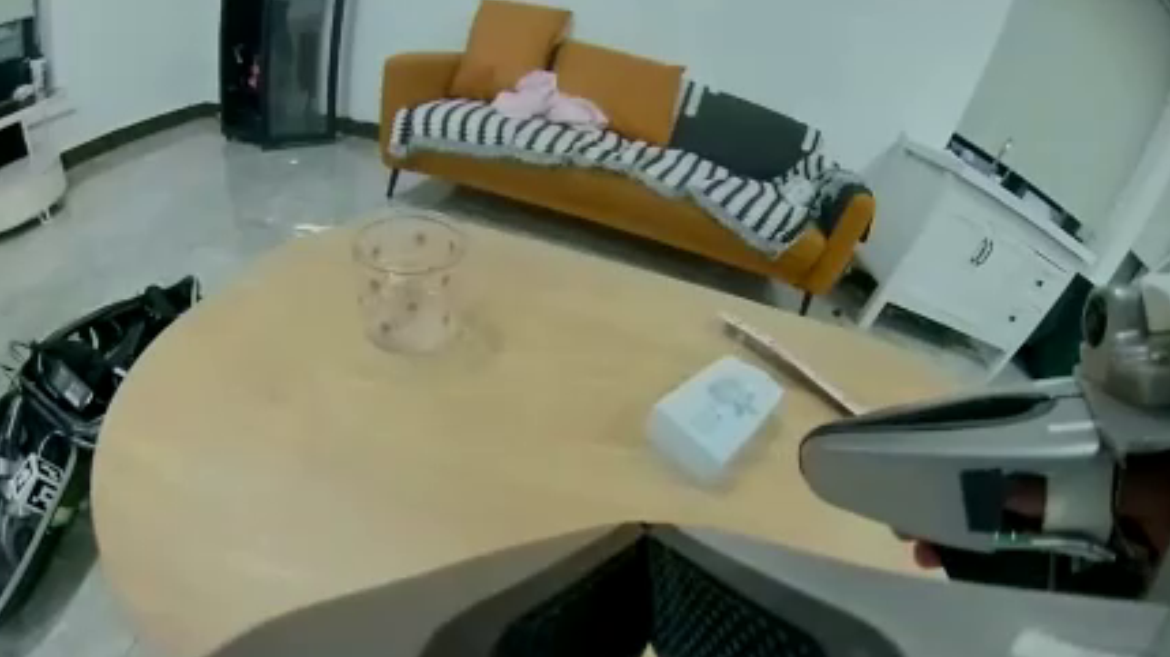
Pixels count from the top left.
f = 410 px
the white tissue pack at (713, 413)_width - 2.8in
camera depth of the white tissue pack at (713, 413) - 12.3in
